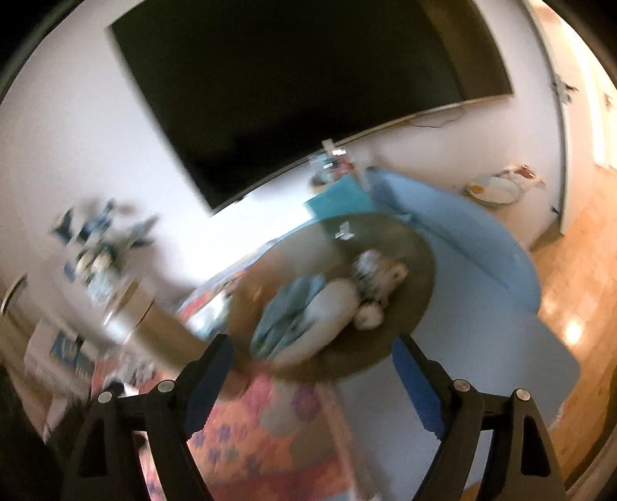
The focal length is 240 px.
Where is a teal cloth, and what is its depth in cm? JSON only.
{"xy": [341, 199], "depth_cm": 36.6}
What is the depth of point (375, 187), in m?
0.48
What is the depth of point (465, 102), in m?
0.38
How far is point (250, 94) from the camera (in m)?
0.31
